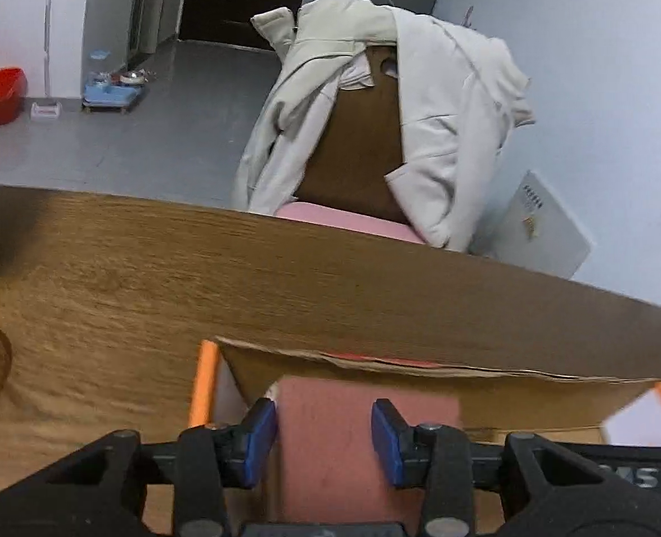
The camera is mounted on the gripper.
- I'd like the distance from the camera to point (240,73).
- 308.4 centimeters
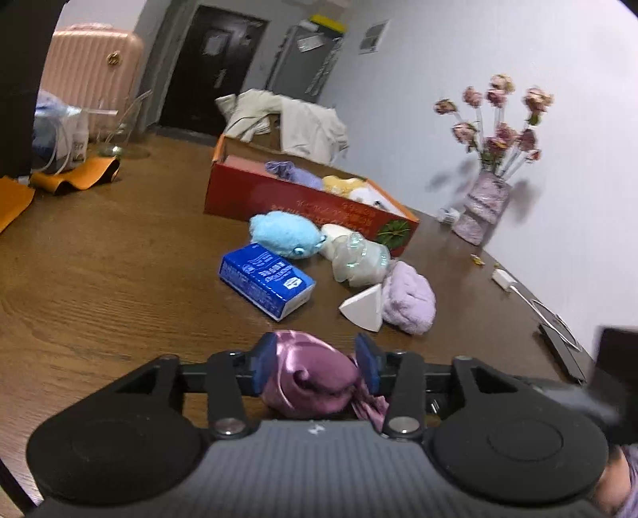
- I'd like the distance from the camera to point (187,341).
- 19.3 centimeters
